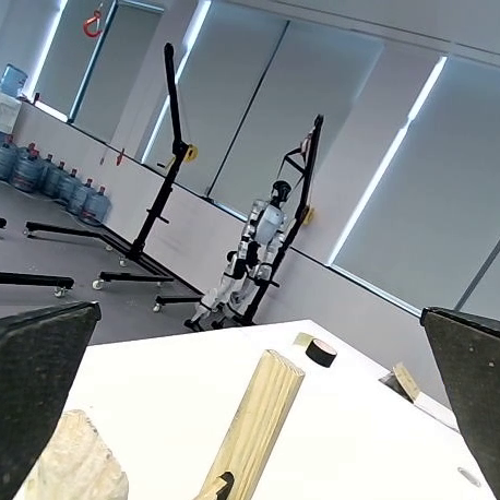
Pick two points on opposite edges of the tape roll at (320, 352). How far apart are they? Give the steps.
Real size: about 8.7 cm
Edges: (308, 345), (332, 360)
Size in pixels = sqrt((332 - 308)^2 + (360 - 345)^2) = 28 px
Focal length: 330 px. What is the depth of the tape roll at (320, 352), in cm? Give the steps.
Depth = focal length * real size / size in pixels = 330 * 8.7 / 28 = 102.5 cm
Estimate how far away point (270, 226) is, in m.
2.21
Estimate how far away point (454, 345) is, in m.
0.08
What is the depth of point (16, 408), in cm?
6.5
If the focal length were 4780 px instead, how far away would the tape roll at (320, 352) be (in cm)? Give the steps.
Depth = focal length * real size / size in pixels = 4780 * 8.7 / 28 = 1485.2 cm
